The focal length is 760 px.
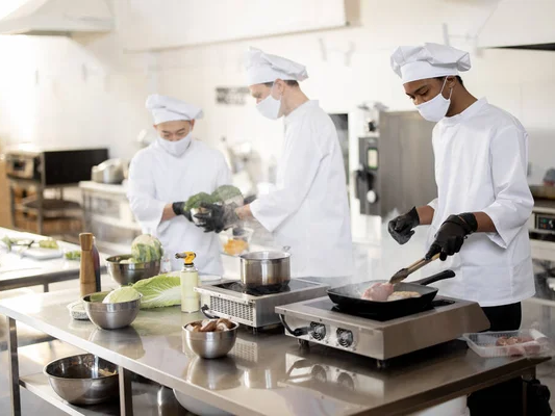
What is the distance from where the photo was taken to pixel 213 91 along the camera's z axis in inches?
271

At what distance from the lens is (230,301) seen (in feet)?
7.76

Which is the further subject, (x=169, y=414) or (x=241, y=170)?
(x=241, y=170)

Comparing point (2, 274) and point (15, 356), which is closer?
point (15, 356)

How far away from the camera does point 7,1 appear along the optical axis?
9.55 meters

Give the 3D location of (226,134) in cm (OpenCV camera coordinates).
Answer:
(-46, -66, 683)

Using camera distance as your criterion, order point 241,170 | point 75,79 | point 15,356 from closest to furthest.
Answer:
point 15,356
point 241,170
point 75,79

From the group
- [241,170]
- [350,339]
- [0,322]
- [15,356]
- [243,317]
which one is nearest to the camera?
[350,339]

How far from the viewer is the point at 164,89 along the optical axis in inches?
297

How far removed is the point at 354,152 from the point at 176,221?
1890mm

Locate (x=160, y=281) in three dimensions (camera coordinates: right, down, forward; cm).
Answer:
(-42, 26, 274)

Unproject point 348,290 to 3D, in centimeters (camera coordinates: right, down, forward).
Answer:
(21, 24, 220)

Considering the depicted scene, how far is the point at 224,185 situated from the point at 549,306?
6.59ft

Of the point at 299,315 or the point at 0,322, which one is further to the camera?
the point at 0,322

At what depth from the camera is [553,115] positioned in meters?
4.44

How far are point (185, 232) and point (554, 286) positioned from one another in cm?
204

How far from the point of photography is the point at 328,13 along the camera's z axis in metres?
5.29

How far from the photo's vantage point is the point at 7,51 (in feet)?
32.9

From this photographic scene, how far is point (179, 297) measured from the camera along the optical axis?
9.00ft

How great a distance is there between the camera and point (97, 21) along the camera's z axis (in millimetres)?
7600

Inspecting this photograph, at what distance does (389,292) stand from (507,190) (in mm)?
655

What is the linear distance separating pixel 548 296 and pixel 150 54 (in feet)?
15.6

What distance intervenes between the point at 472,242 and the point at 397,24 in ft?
9.37
